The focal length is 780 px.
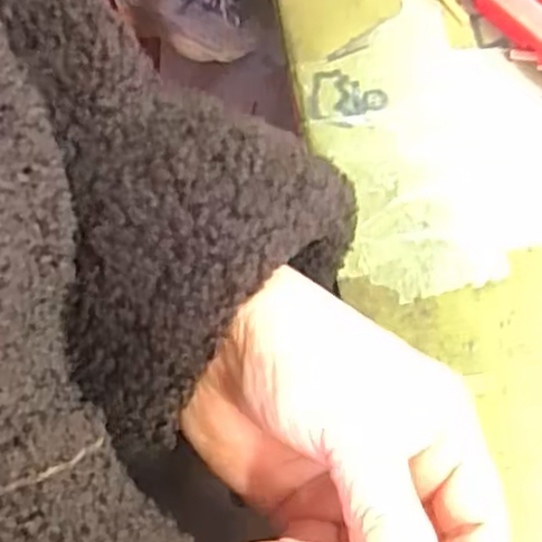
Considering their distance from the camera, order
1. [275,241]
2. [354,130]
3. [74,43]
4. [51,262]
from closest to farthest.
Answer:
1. [51,262]
2. [275,241]
3. [74,43]
4. [354,130]

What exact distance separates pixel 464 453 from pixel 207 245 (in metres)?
0.10

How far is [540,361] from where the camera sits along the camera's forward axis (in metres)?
0.30

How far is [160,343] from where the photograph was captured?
219mm

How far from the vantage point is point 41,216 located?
0.19 meters

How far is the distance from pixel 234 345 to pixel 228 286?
0.069 ft

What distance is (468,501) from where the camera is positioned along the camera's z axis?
22.0 centimetres

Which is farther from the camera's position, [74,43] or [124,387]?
[74,43]

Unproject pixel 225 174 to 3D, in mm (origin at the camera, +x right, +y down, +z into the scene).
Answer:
(-13, -27, 231)

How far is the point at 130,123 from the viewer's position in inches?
9.37

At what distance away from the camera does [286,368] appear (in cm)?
22.0

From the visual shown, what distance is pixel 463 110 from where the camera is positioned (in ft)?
1.08

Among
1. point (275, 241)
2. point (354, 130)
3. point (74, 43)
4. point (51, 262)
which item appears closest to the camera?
point (51, 262)

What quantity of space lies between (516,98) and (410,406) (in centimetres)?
16.3

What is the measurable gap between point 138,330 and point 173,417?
31mm

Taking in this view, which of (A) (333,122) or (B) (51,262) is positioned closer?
(B) (51,262)

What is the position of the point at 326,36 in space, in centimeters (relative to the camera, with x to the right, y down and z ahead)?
(2.4, -9.7, 33.8)

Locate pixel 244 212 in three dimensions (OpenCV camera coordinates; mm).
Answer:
(-7, -16, 225)

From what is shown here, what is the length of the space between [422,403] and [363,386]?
2.0 cm

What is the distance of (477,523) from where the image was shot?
0.22 meters

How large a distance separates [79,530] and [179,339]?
0.207ft

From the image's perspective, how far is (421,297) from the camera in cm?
30.4

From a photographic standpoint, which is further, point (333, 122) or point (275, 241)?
point (333, 122)
